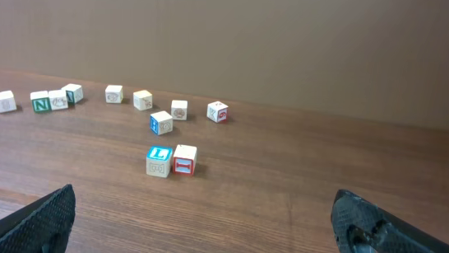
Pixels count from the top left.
Which half of the frame is the worse place to drop a tool that must not touch the green-faced cube at column 40, row 103, left or right? left
After rotating the image a quarter turn to the left, would the green-faced cube at column 40, row 103 sit above or below the blue-lettered cube at column 161, row 120? below
